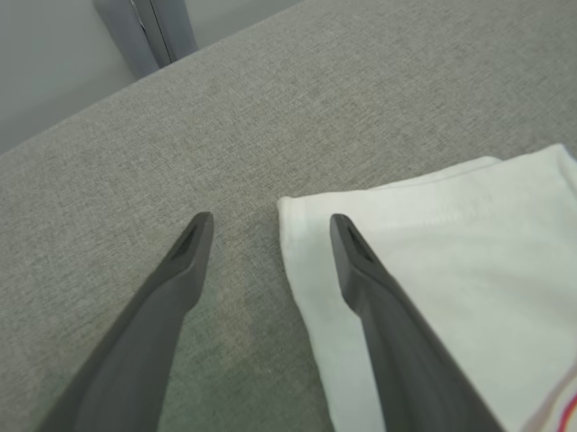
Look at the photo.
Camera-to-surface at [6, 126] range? 0.354 m
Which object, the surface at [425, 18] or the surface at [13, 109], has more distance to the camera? the surface at [13, 109]
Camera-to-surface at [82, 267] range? 0.106 m
